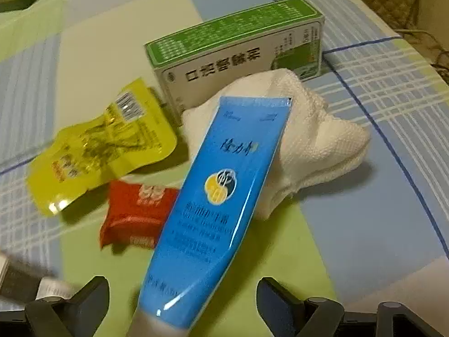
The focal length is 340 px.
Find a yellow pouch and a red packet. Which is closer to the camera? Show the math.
Yellow pouch: pixel (102, 146), depth ≈ 22.2 cm
Red packet: pixel (137, 213), depth ≈ 18.4 cm
Depths: 18.4 < 22.2
Closer: red packet
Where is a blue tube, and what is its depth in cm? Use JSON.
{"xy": [210, 215], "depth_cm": 16.2}
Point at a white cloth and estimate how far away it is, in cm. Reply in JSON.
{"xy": [315, 133], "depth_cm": 15.0}
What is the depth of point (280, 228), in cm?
18.7
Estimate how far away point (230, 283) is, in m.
0.180
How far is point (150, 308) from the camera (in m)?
0.151
